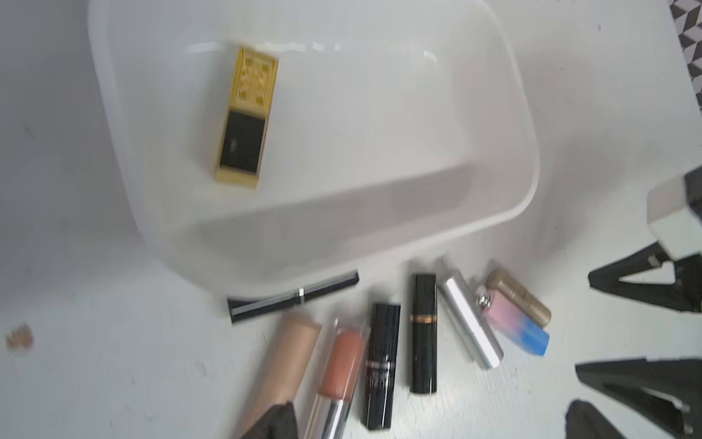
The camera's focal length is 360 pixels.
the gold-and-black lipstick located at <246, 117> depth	23.2cm.
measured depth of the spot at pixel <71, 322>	21.4cm.
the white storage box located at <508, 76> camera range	25.2cm.
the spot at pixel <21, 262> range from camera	21.2cm.
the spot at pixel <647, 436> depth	34.3cm.
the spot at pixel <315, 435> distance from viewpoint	23.0cm.
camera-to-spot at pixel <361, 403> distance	25.5cm.
